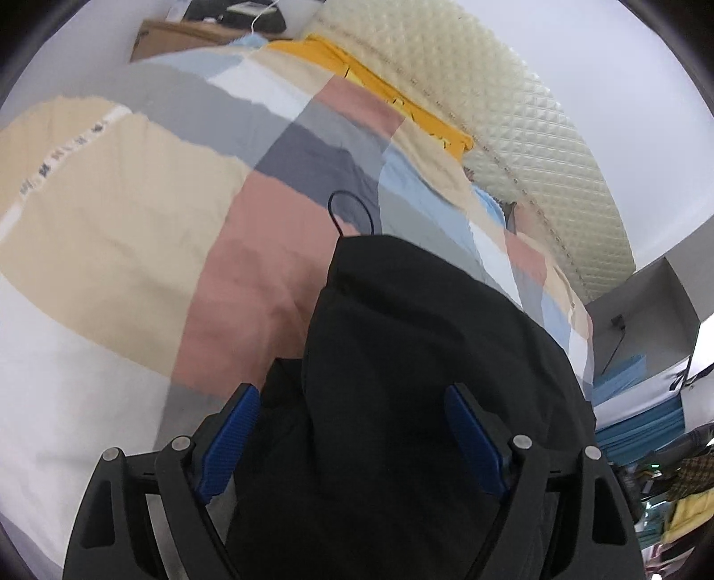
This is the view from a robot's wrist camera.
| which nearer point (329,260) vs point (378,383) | point (378,383) |
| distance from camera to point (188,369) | 5.8 inches |
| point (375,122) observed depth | 18.0 inches |
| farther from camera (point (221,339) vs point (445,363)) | point (221,339) |
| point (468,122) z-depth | 26.9 inches |
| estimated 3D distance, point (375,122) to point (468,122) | 18.4 inches |
